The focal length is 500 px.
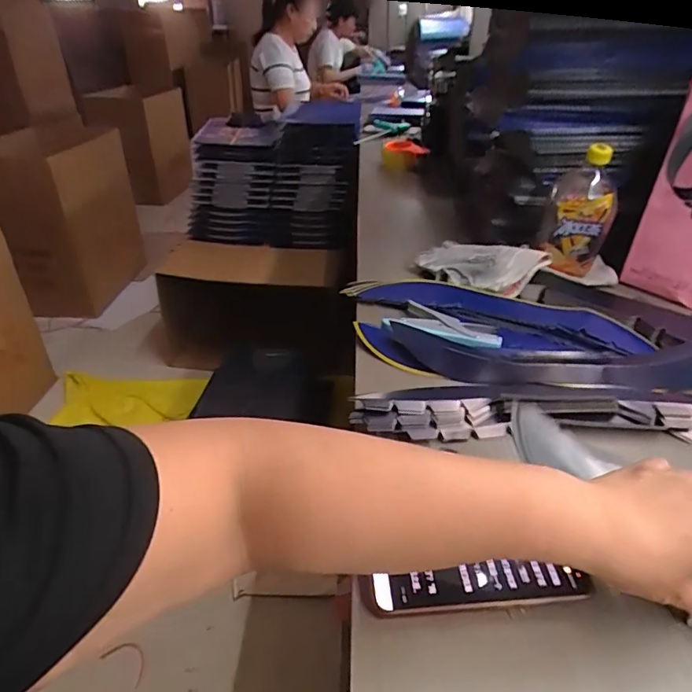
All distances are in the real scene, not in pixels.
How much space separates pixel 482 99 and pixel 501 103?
3.9cm

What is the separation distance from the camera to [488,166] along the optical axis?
1003mm

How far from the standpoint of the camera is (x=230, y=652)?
1068 millimetres

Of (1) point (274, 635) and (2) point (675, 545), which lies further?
(1) point (274, 635)

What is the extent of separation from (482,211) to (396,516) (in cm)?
91.7

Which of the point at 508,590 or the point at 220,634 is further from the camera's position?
the point at 220,634

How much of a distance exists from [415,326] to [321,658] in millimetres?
785

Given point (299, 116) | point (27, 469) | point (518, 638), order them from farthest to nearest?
1. point (299, 116)
2. point (518, 638)
3. point (27, 469)

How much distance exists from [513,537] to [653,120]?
779 millimetres

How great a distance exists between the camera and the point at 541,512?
28.2 centimetres

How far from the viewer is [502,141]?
3.294ft

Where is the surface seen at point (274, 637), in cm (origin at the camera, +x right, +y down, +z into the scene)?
(-15.6, 63.3, 108.1)

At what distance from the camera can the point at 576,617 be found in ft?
1.151

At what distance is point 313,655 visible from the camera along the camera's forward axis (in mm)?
1036

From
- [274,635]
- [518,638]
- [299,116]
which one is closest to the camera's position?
[518,638]

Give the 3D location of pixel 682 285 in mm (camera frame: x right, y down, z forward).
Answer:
(512, -91, 756)

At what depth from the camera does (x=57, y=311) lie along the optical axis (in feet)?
7.375

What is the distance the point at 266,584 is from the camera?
3.782 ft

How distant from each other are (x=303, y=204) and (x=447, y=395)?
5.149ft

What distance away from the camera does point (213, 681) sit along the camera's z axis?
1010 mm

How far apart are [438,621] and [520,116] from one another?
778 millimetres

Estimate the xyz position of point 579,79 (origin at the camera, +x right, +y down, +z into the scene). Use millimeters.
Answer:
(378, -432, 808)

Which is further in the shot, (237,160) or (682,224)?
(237,160)
